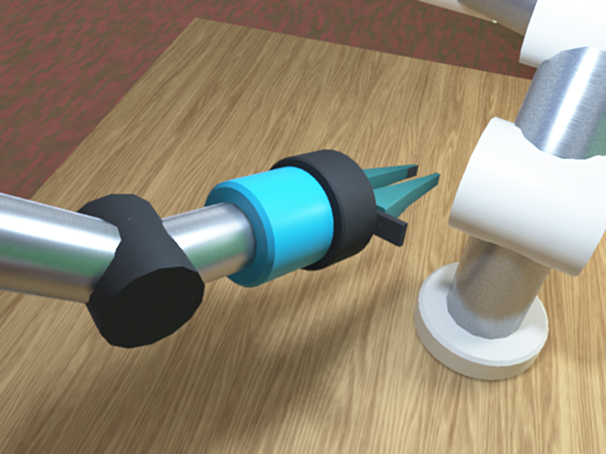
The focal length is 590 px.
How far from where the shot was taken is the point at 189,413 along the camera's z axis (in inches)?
22.49

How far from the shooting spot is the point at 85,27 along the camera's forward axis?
289.2 cm

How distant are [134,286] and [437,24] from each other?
3144 millimetres

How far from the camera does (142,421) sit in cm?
56.3

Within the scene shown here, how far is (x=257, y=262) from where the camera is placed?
1.144 feet

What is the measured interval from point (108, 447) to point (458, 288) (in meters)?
0.369

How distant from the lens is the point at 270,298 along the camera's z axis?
67.4cm

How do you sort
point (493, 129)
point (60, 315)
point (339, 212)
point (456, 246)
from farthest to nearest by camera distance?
point (456, 246) → point (60, 315) → point (493, 129) → point (339, 212)

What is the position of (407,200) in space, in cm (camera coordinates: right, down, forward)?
(7.9, -2.0, 44.6)

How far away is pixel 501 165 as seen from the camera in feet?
1.574

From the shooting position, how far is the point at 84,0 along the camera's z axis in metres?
3.094

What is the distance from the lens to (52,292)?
273 mm

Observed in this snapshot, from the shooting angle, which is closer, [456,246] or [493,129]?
[493,129]

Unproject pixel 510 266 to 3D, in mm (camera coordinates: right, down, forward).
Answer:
(187, 35, 530)

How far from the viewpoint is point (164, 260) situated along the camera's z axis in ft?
0.928

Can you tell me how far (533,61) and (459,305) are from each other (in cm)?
24.7

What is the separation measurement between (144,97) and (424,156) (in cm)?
44.9

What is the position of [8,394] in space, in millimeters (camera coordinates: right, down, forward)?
(-287, 164, 575)

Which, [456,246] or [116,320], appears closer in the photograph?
[116,320]

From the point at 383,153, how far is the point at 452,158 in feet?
0.336

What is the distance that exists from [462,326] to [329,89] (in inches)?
20.23

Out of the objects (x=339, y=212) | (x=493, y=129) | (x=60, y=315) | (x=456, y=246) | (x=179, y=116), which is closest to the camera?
(x=339, y=212)
